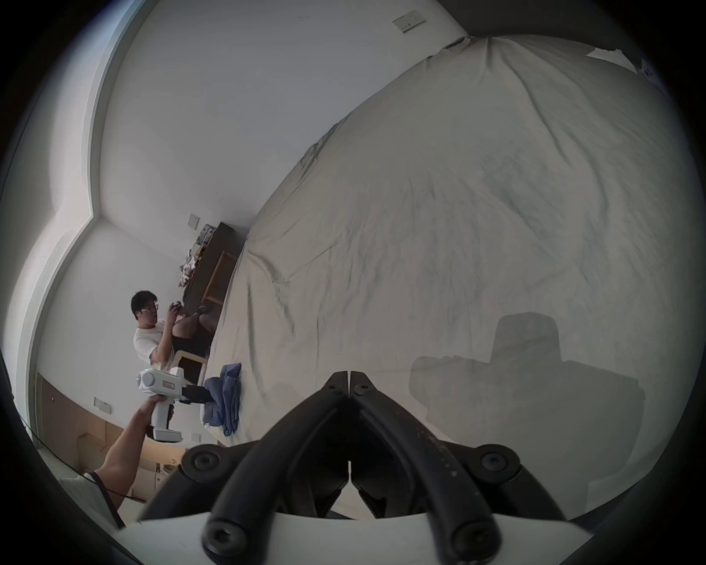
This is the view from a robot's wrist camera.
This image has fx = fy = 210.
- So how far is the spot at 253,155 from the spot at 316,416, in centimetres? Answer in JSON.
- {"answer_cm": 155.7}
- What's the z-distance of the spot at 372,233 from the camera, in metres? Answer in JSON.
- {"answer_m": 0.302}
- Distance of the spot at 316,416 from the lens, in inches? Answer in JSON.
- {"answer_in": 2.6}
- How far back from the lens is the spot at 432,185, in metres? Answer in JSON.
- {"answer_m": 0.251}
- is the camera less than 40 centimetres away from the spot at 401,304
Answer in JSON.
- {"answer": true}
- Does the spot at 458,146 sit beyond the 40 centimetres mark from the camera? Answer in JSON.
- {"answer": false}
